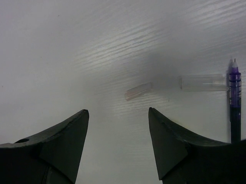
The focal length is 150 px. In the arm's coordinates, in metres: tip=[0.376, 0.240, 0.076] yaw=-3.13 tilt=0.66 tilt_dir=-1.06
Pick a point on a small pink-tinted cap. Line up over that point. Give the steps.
Small pink-tinted cap: at (138, 91)
Going straight down, the gripper lands at: (132, 98)
Error right in the picture ≈ 0.008 m
Error up in the picture ≈ 0.010 m
Picture right, in the arm's axes = (cos(yaw), sin(yaw)) = (cos(-3.13), sin(-3.13)) = (-1.000, -0.012)
Picture up, in the arm's axes = (-sin(yaw), cos(yaw)) = (0.012, -1.000)
Move = error right * picture right + error up * picture up = 0.008 * (-1.000, -0.012) + 0.010 * (0.012, -1.000) = (-0.008, -0.010) m
Target = tip + move = (0.376, 0.240) + (-0.008, -0.010) = (0.368, 0.230) m
Distance to move = sqrt((-0.008)^2 + (-0.010)^2) = 0.013 m
Lined up already (within 0.02 m)? 0.013 < 0.02, so yes
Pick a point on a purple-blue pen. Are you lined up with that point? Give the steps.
Purple-blue pen: at (234, 103)
Going straight down, the gripper lands at: (132, 98)
Error right in the picture ≈ 0.108 m
Error up in the picture ≈ 0.007 m (as if seen from straight overhead; perspective puts the point's pixel below the landing spot)
Picture right, in the arm's axes = (cos(yaw), sin(yaw)) = (cos(-3.13), sin(-3.13)) = (-1.000, -0.012)
Picture up, in the arm's axes = (-sin(yaw), cos(yaw)) = (0.012, -1.000)
Move = error right * picture right + error up * picture up = 0.108 * (-1.000, -0.012) + 0.007 * (0.012, -1.000) = (-0.108, -0.008) m
Target = tip + move = (0.376, 0.240) + (-0.108, -0.008) = (0.268, 0.232) m
Distance to move = sqrt((-0.108)^2 + (-0.008)^2) = 0.108 m
Lined up (within 0.02 m)? 0.108 >= 0.02, so no
